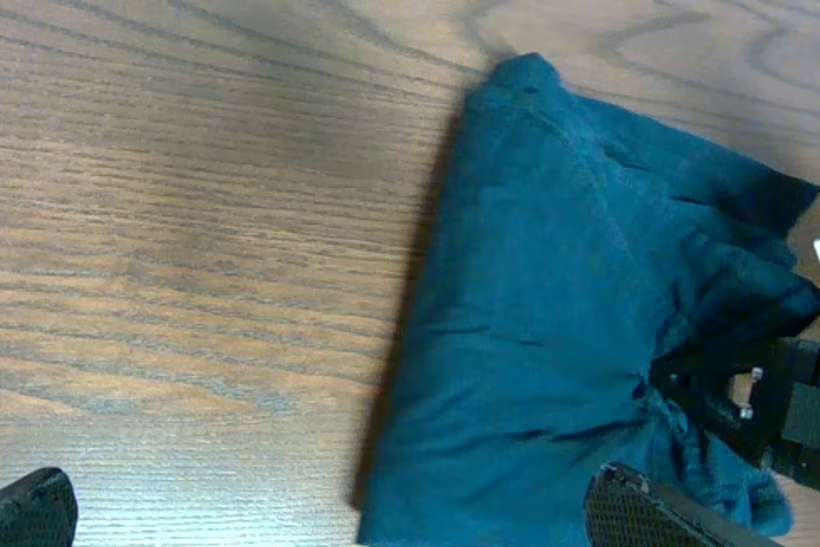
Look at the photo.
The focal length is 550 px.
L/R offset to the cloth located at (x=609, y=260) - Right 17.6cm.
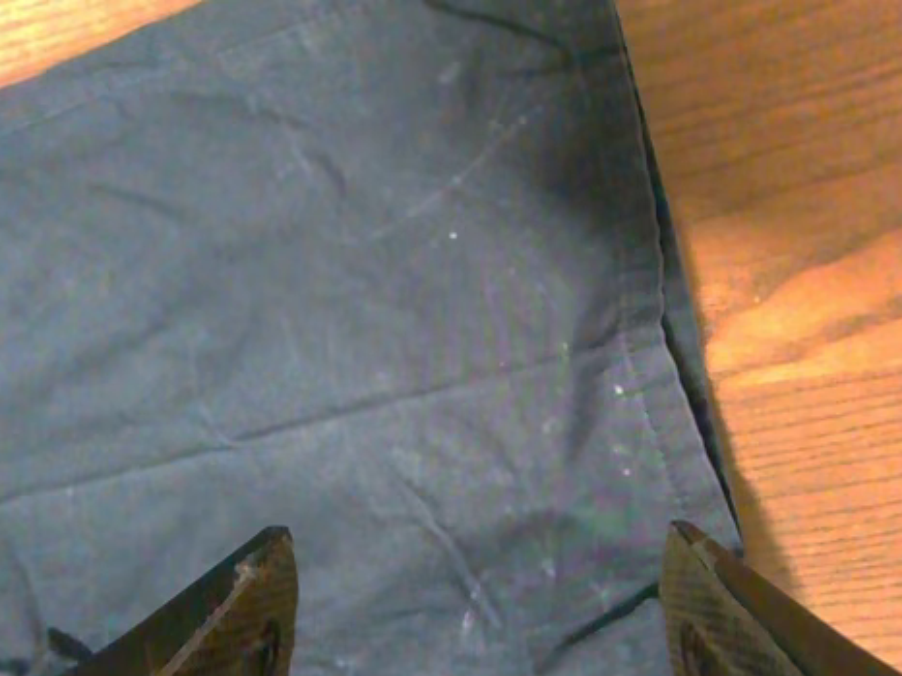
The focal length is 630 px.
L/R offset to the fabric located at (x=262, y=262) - Left 7.8cm.
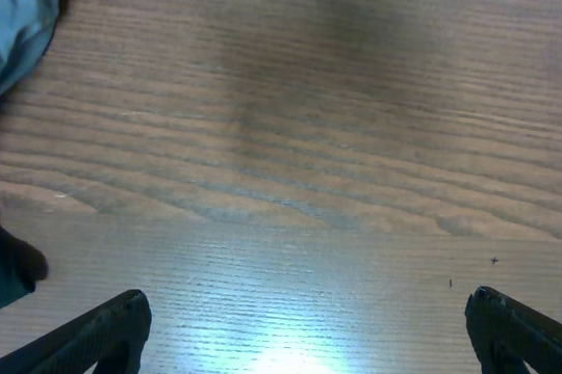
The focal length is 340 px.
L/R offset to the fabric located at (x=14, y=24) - Left 16.7cm.
